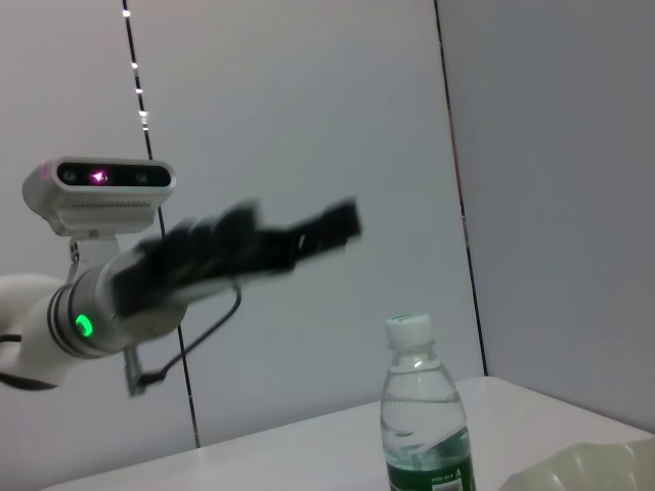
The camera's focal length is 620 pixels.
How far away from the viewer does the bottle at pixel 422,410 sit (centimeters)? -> around 41.9 cm
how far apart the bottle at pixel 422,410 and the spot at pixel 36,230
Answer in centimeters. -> around 53.3 cm
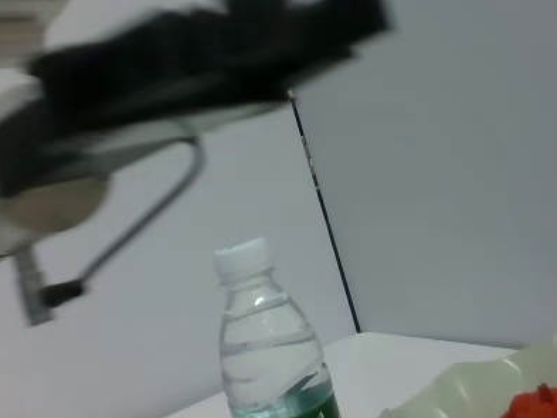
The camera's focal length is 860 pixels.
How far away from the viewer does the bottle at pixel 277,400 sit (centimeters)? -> around 48.3 cm
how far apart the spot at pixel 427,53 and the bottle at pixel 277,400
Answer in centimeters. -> around 37.3 cm
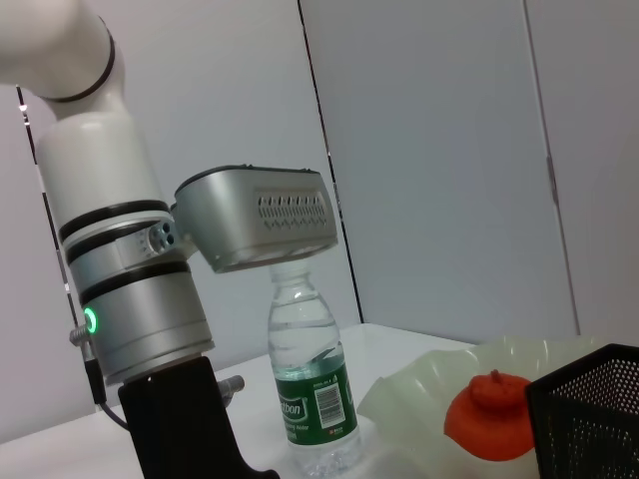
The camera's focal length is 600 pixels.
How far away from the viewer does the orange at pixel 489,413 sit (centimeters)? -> around 41.8 cm
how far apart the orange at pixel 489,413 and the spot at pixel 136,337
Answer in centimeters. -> around 25.2 cm
